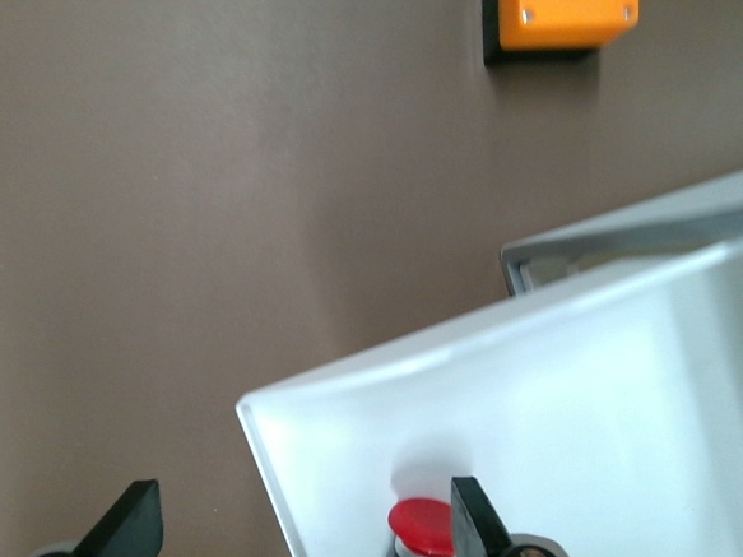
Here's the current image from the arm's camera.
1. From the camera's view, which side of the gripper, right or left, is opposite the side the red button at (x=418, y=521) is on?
left
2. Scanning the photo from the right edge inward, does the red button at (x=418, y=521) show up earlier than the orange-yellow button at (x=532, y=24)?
no
